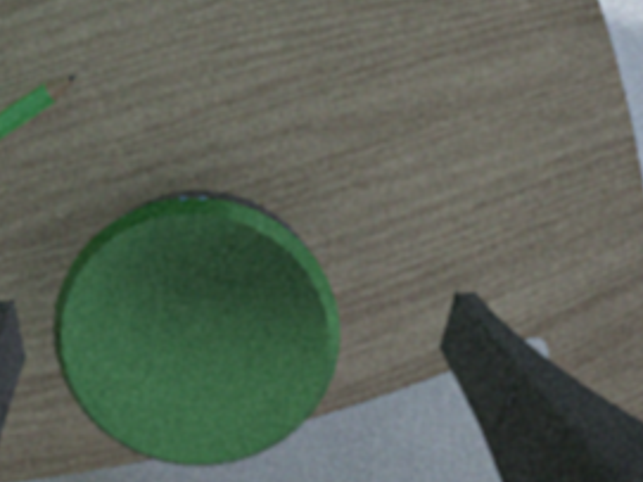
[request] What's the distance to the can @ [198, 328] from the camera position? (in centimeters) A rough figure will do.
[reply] about 16 cm
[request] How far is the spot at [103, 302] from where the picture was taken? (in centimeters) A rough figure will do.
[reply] about 15 cm
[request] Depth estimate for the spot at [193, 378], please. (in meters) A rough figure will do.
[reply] about 0.16 m
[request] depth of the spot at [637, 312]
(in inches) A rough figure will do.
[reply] about 9 in
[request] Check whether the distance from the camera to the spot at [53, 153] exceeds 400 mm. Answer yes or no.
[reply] no
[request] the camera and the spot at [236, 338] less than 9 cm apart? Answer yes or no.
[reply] no
